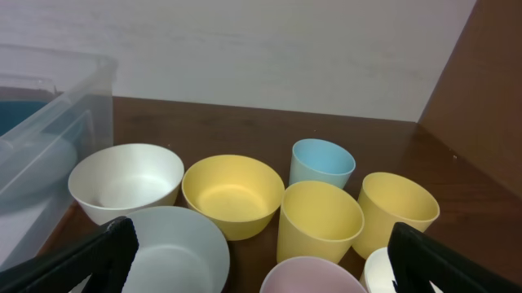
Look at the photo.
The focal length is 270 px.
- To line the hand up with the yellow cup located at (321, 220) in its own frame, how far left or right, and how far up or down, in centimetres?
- To center the yellow cup located at (321, 220) on the tool axis, the gripper moves 6.7 centimetres right and 11.9 centimetres down.
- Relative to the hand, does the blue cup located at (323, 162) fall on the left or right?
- That's right.
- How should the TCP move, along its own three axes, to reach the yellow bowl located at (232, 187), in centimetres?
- Using the gripper's own axes, the move from the fingertips to the yellow bowl located at (232, 187) is 3.7 centimetres left, 13.4 centimetres down and 23.6 centimetres forward.
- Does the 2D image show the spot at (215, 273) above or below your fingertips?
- In the 2D image, the spot at (215, 273) is below the fingertips.
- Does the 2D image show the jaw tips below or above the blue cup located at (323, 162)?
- In the 2D image, the jaw tips are below the blue cup located at (323, 162).
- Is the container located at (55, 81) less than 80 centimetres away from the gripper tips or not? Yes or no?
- yes
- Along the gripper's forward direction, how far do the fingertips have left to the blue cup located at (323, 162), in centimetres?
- About 24.0 centimetres along the axis.
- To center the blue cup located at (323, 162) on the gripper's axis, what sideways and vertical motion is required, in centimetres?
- The in-plane displacement from the gripper axis to the blue cup located at (323, 162) amounts to 8.5 centimetres right and 9.6 centimetres down.
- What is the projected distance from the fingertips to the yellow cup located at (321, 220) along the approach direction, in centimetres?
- The yellow cup located at (321, 220) is 15.3 centimetres ahead.
